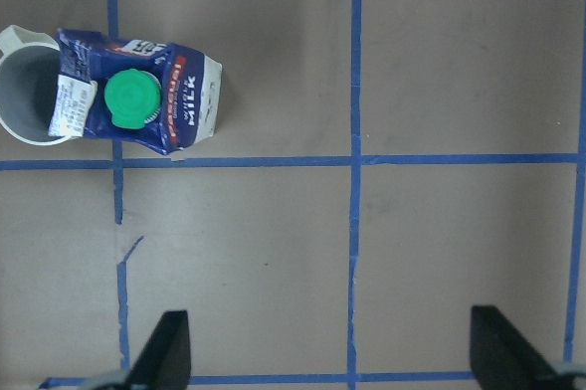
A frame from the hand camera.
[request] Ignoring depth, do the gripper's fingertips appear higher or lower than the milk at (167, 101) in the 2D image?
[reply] lower
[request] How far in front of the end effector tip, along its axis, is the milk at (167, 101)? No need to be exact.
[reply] 0.16 metres
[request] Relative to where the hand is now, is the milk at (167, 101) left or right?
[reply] left
